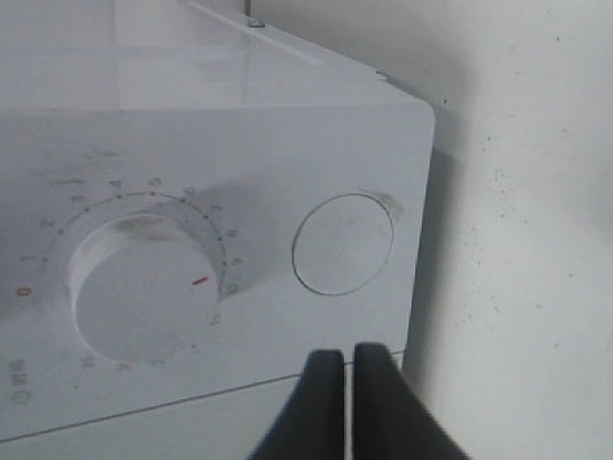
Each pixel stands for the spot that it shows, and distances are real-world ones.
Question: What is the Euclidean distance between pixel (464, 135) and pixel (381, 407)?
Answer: 14.0 cm

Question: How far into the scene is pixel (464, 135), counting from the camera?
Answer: 21.5 cm

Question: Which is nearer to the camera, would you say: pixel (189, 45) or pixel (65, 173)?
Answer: Pixel (65, 173)

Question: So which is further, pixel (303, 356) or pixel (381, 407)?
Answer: Pixel (303, 356)

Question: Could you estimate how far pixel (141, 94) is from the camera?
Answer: 18.1 cm

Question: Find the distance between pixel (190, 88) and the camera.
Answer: 19.2 cm

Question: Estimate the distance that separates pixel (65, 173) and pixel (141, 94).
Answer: 3.1 cm

